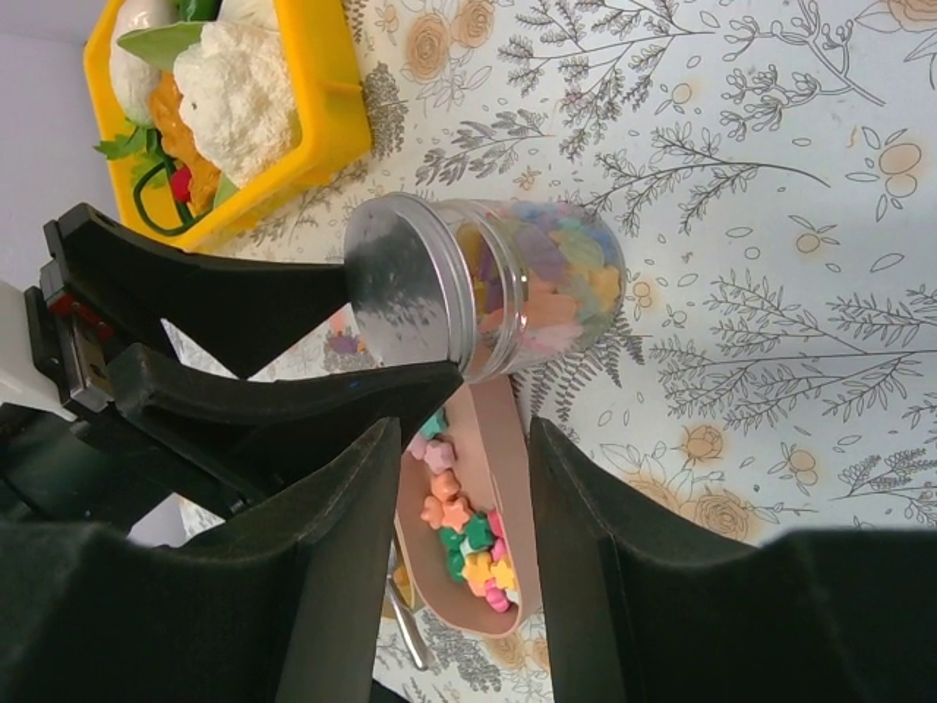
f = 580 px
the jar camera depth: 22.9 cm
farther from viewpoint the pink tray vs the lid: the pink tray
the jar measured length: 13.7 cm
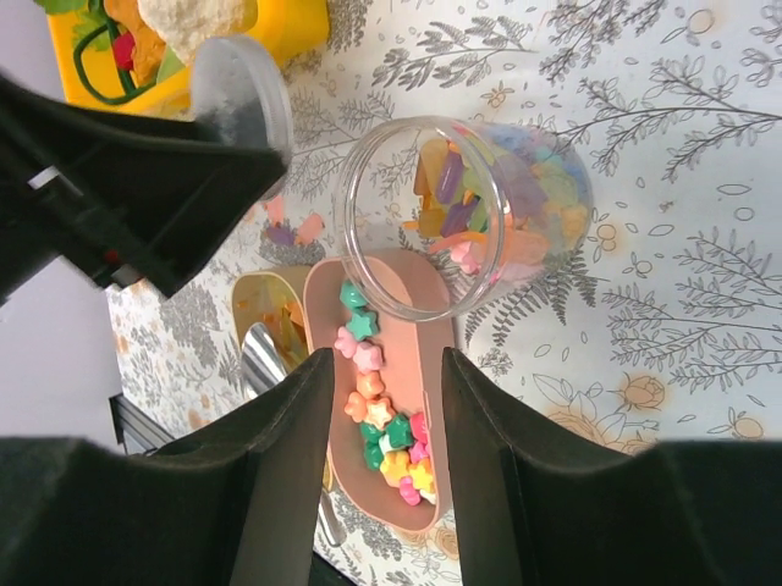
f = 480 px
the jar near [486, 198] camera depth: 17.6 cm
